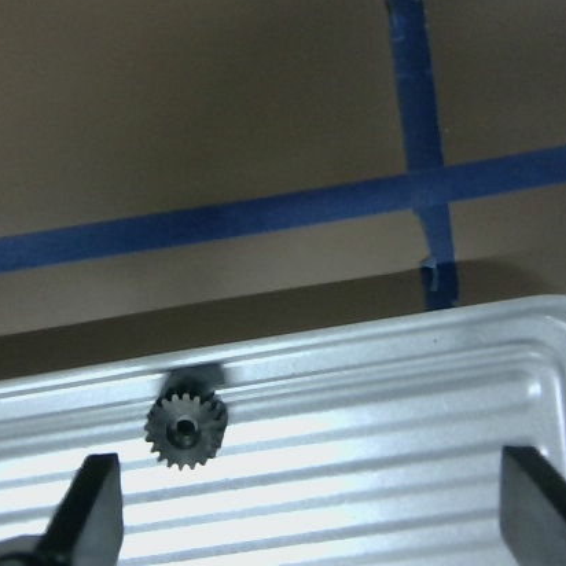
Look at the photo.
What translation of the gripper, in its own frame, lands the fingertips on the gear, in cm?
Answer:
left by 3.2 cm, up by 0.3 cm and forward by 1.5 cm
